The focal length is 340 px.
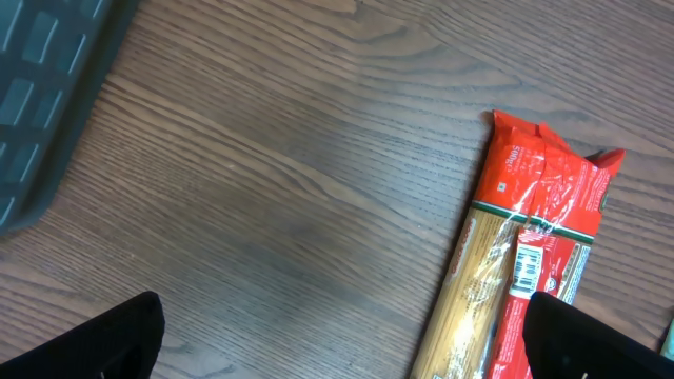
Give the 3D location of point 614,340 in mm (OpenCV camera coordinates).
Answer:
(54, 29, 66)

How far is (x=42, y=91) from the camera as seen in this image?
7.40 inches

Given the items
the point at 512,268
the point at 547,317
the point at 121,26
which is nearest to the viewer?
the point at 547,317

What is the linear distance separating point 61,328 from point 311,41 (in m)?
0.288

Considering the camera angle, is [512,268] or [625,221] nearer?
[512,268]

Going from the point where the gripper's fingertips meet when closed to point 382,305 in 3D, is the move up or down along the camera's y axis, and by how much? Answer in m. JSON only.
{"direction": "down", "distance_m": 0.053}

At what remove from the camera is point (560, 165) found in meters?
0.215

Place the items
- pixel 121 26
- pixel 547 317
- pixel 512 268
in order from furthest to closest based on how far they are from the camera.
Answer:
pixel 121 26 > pixel 512 268 > pixel 547 317

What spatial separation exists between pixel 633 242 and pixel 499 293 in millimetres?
124

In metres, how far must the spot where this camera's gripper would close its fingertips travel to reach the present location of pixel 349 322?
0.175

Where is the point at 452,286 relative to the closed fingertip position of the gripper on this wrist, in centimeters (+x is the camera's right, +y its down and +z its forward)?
(7.8, 3.2, 13.7)

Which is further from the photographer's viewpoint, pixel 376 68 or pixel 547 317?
pixel 376 68

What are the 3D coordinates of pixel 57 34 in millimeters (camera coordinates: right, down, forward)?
(-151, -84, 181)

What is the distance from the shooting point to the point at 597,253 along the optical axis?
0.253 m

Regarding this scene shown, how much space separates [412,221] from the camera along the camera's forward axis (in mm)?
253

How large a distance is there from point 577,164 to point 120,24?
1.056ft

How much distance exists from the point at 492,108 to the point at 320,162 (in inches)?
5.18

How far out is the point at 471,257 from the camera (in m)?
0.227

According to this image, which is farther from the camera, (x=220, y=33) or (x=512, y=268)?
(x=220, y=33)

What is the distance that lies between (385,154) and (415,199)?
0.131 feet

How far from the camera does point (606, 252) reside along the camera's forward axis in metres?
0.253

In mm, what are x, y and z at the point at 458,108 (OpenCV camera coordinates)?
(87, -60, 249)

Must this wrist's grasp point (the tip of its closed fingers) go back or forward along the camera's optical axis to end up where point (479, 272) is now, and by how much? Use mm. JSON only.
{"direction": "forward", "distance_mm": 128}

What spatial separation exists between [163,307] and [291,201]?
12.7 centimetres

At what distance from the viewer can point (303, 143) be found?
251 mm

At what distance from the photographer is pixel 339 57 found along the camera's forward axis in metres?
0.248

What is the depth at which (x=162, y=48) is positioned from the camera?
0.249 metres
